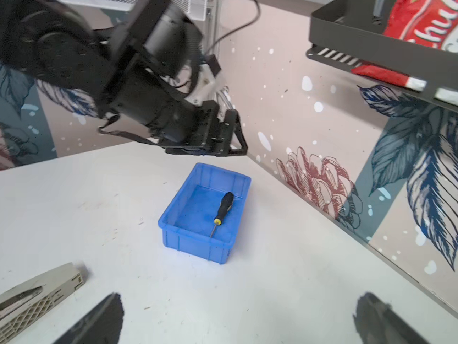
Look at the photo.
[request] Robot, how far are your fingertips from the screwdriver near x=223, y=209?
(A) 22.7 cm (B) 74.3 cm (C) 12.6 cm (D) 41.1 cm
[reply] D
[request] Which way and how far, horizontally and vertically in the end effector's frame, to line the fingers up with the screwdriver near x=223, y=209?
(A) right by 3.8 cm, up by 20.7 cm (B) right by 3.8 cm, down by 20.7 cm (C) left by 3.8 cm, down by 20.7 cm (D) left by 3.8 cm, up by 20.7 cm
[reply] C
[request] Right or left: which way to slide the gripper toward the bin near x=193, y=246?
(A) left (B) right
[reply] A
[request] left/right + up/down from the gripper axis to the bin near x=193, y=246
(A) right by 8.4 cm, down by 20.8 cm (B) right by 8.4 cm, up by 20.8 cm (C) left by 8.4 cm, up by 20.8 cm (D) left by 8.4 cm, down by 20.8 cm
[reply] D
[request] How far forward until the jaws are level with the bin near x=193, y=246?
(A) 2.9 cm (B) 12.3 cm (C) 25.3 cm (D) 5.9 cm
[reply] C
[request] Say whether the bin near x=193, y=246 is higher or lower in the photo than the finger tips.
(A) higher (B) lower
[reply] A
